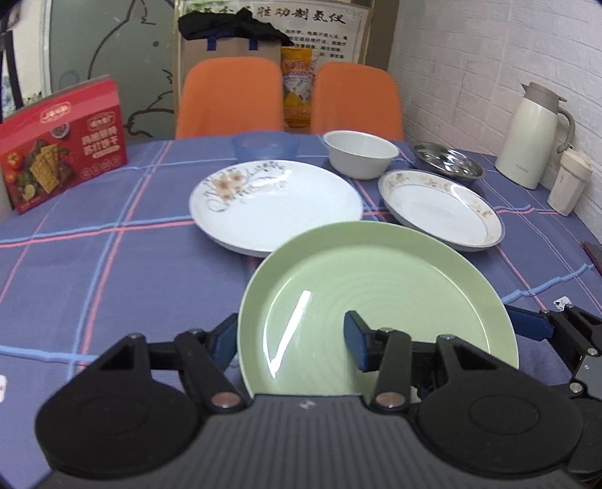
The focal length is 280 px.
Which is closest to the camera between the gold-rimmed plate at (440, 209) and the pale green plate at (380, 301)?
the pale green plate
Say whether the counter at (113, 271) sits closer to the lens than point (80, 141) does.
yes
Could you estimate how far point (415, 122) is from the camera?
Estimated at 107.6 cm.
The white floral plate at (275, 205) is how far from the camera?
The white floral plate at (275, 205) sits about 31.5 cm away.
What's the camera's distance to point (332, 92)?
85.5 cm.
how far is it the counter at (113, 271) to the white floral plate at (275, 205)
Looks like 18.9 cm.
